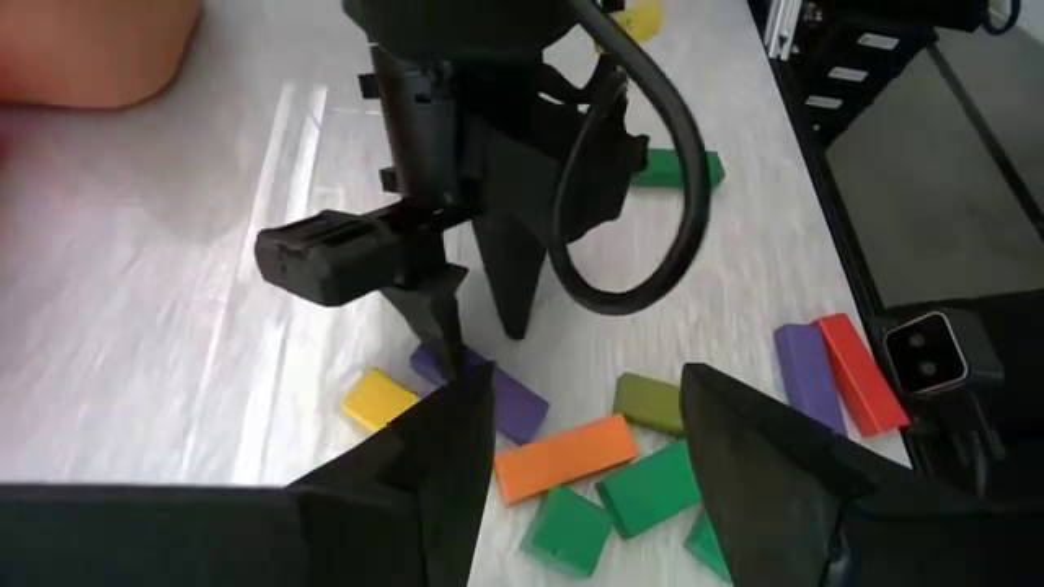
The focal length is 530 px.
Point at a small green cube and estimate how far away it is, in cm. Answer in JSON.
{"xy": [646, 401], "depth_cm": 28.6}
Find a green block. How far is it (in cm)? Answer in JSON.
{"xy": [566, 535], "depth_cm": 23.5}
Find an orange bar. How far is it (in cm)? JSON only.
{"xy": [596, 447], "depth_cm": 26.9}
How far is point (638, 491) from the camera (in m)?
0.264
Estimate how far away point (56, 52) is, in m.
0.280
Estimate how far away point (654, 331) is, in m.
0.326
